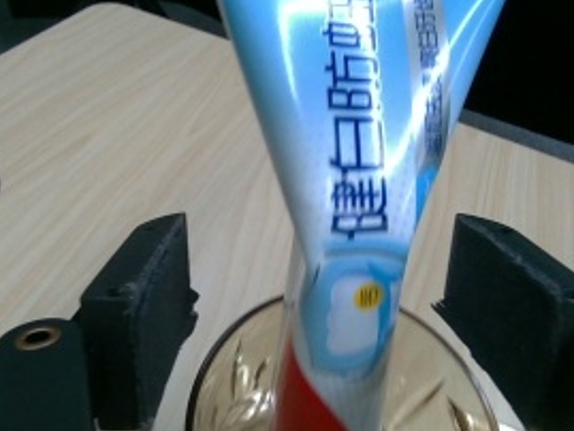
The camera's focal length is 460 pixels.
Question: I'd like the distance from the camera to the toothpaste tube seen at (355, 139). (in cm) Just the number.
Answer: 8.1

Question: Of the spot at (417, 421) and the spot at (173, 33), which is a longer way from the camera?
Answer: spot at (173, 33)

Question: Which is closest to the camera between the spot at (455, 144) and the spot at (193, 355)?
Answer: spot at (193, 355)

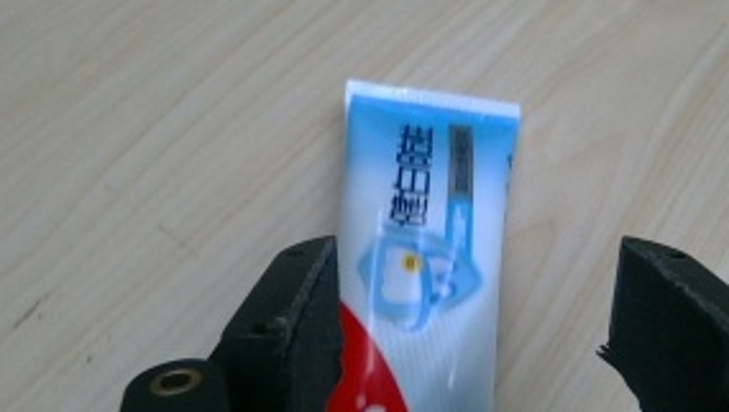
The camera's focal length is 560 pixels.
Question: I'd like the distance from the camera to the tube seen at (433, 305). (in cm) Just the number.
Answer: 13.9

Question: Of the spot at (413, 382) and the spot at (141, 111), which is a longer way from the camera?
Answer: spot at (141, 111)

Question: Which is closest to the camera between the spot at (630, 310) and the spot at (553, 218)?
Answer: spot at (630, 310)

